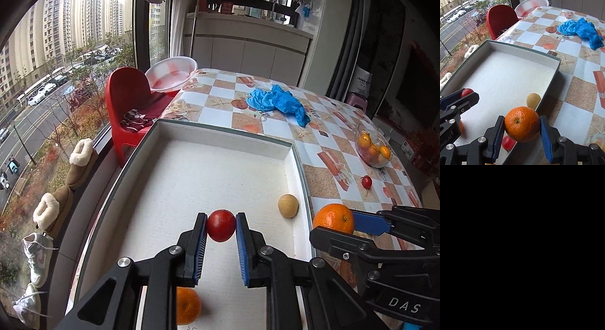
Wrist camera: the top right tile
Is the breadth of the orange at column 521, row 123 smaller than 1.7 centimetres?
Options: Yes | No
No
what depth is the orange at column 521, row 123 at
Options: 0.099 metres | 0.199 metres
0.099 metres
